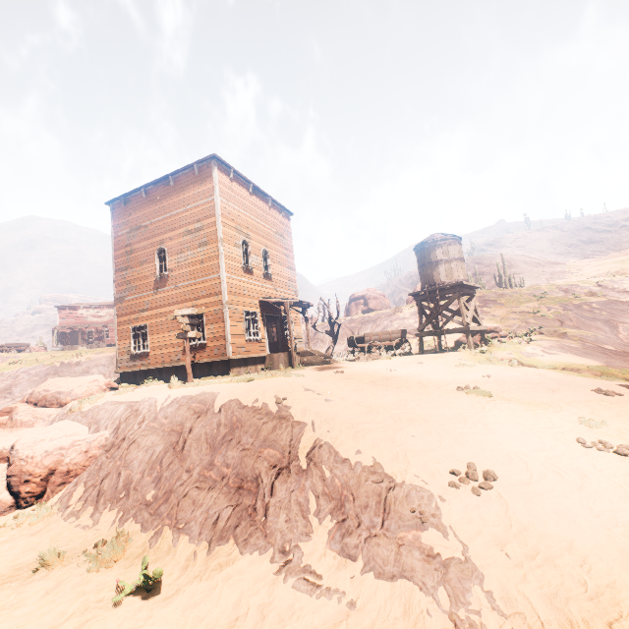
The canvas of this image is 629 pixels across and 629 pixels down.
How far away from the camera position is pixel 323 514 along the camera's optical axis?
486 centimetres

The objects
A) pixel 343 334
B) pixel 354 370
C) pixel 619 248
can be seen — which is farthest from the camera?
pixel 619 248

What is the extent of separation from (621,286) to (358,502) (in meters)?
37.9

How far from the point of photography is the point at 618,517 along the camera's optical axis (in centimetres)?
396

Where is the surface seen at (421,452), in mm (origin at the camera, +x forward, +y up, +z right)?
(5613, -2465, 1903)

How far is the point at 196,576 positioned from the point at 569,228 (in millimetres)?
94970

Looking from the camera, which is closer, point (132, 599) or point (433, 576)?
point (433, 576)

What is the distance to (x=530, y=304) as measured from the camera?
1114 inches

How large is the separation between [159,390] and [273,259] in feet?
37.6

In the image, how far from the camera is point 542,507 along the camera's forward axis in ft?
13.8

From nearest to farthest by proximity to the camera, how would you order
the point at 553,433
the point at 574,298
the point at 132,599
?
1. the point at 132,599
2. the point at 553,433
3. the point at 574,298

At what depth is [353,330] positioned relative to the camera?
3841 centimetres

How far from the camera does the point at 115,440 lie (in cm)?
863

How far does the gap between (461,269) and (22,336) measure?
299ft

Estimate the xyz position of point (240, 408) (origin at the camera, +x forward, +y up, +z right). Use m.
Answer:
(7.64, -2.28, -1.80)

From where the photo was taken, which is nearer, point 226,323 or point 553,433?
point 553,433

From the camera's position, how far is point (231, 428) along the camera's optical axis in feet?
23.2

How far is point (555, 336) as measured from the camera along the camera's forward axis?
1952 centimetres

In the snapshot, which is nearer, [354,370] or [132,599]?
[132,599]

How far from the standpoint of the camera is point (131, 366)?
1752 centimetres

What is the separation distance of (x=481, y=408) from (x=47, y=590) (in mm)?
9135

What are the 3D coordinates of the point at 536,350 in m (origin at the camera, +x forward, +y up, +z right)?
(15.31, -1.75, 10.79)

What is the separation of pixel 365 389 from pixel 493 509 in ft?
17.7
